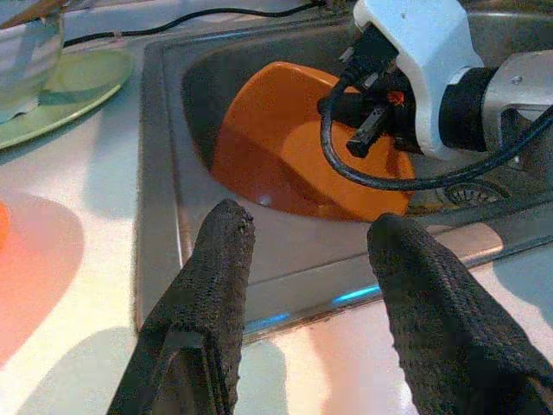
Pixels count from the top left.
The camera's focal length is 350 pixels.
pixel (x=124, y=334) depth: 13.5 cm
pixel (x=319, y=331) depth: 13.0 cm
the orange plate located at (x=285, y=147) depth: 30.5 cm
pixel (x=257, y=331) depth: 12.7 cm
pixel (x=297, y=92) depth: 27.9 cm
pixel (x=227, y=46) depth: 40.8 cm
